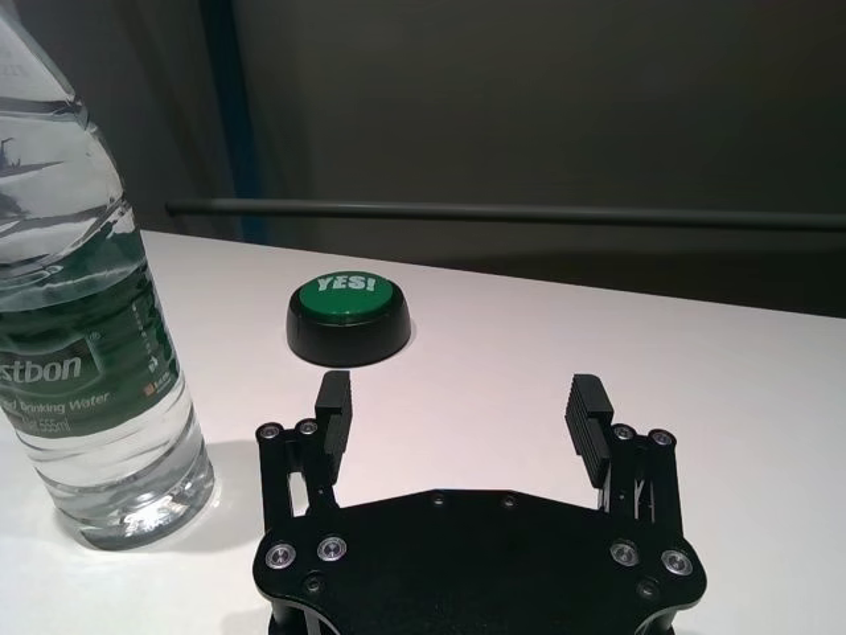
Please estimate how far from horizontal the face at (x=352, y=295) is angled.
8°

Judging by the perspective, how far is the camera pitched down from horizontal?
30°

